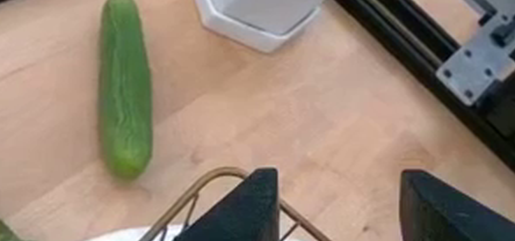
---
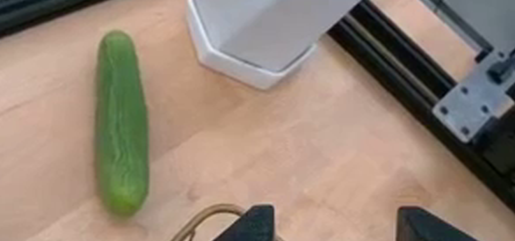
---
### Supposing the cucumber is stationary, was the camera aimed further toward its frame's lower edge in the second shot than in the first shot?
no

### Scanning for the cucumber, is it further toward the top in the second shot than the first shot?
no

